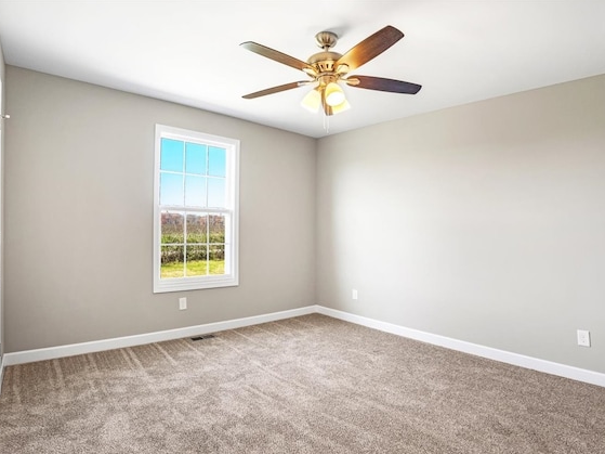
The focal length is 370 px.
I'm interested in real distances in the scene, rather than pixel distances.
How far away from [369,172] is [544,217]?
1.98 metres

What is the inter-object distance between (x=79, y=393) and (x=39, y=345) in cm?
90

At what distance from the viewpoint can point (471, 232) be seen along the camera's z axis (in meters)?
3.79

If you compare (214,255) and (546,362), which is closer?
(546,362)

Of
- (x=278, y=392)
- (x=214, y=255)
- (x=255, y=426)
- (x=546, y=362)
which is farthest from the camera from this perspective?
(x=214, y=255)

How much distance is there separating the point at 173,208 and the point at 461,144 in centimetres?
311

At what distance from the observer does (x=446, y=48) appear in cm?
271

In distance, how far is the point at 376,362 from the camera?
338 centimetres

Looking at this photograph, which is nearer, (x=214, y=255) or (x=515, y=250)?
(x=515, y=250)

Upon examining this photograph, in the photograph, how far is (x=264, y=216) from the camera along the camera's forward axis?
4.78 metres

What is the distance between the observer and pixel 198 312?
164 inches

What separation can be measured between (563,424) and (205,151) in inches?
157

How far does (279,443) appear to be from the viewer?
2.07 meters

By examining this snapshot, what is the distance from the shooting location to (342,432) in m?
2.19

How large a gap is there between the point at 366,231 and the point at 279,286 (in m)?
1.34

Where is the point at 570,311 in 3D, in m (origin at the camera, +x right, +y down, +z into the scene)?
(2.26, 0.71, 3.18)

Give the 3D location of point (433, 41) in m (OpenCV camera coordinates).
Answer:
(0.91, -1.29, 2.62)

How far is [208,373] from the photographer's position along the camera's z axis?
3038 millimetres

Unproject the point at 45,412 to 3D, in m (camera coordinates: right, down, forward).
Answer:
(-1.63, 1.17, 2.33)

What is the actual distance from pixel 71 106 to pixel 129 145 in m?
0.57

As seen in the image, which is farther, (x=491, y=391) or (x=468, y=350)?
(x=468, y=350)

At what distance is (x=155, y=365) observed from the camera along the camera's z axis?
10.4ft

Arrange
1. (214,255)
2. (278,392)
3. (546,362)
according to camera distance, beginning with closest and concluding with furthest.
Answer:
(278,392)
(546,362)
(214,255)
